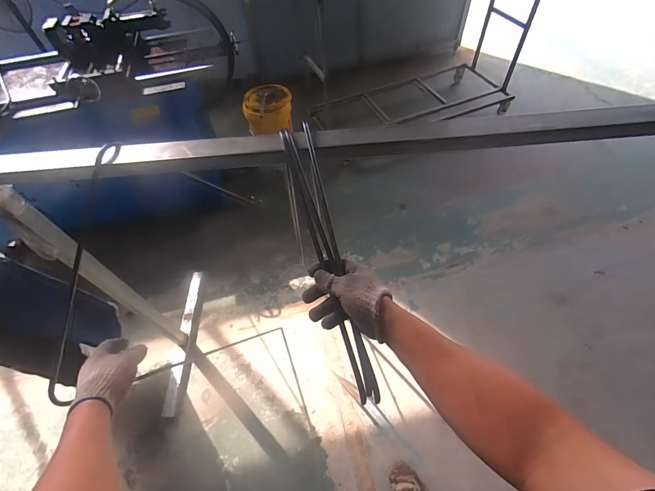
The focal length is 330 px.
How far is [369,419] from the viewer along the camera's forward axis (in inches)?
54.39

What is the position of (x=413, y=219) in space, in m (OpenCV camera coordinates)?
(0.558, -0.171, 2.118)

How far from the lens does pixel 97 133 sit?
4.713 feet

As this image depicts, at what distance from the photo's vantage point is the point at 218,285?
70.35 inches

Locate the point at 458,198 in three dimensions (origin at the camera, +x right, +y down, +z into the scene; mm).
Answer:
(832, -297, 2076)

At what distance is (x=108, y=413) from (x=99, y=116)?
1411 mm

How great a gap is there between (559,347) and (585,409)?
30.8 cm

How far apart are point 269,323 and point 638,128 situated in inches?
58.84

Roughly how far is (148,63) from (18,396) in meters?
1.697

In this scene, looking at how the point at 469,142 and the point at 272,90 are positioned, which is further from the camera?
the point at 272,90

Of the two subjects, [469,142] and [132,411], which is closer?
[469,142]

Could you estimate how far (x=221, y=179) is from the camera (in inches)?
84.00

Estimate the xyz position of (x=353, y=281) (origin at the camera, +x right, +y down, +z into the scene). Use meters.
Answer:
(0.039, 0.054, 0.494)

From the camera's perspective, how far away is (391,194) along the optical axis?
2.173 metres

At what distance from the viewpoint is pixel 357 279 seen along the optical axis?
49.6 cm

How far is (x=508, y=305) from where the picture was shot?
5.530ft

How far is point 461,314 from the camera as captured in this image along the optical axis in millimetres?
1607

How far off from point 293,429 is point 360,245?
1.003 metres

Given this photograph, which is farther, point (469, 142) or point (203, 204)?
point (203, 204)

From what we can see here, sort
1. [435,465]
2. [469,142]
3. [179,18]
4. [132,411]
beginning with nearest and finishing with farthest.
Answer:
[469,142] → [435,465] → [132,411] → [179,18]

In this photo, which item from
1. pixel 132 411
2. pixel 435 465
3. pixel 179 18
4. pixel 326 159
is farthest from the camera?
pixel 326 159

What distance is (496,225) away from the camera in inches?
77.54

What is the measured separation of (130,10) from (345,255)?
153.2 centimetres
